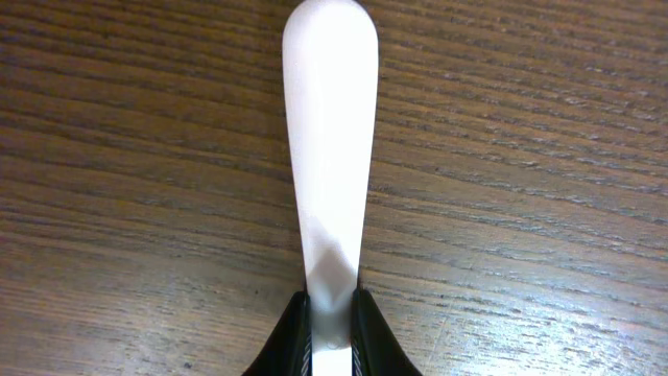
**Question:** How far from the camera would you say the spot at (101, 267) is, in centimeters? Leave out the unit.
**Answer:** 10.1

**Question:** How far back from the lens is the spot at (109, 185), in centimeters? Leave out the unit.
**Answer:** 9.5

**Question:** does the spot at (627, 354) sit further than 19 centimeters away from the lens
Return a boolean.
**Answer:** false

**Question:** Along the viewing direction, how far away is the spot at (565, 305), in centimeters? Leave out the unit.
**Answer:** 9.9

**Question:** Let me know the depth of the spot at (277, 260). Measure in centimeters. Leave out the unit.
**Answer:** 9.9

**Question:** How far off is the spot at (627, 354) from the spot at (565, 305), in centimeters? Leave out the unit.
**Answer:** 2.6

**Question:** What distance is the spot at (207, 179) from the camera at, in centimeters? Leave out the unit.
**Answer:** 9.4

